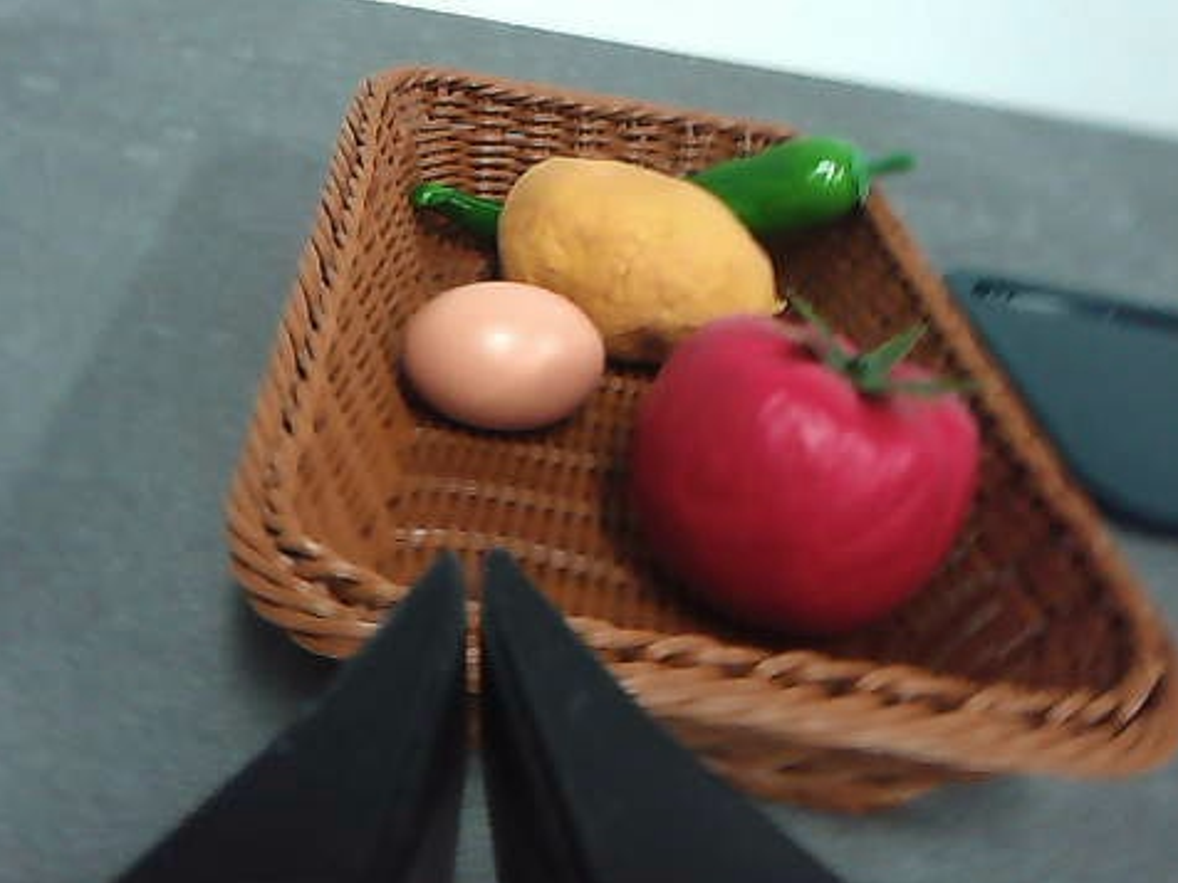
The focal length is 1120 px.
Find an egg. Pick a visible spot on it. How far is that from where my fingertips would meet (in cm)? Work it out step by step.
Where the fingertips would meet: at (483, 585), depth ≈ 12.3 cm
Egg: at (501, 354), depth ≈ 31.2 cm
Ahead = object depth − fingertip depth = 31.2 − 12.3 = 18.9 cm
Right of the fingertips ≈ 0.7 cm
Down from the fingertips ≈ -1.9 cm
Total distance = √(ahead² + right² + down²) = √(18.9² + 0.7² + (-1.9)²) = 19.0 cm
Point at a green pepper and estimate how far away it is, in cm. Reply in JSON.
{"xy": [790, 181], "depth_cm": 39.8}
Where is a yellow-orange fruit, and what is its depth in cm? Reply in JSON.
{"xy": [634, 253], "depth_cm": 34.5}
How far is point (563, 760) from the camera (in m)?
0.081
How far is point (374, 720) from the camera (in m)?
0.087
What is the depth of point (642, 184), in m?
0.361
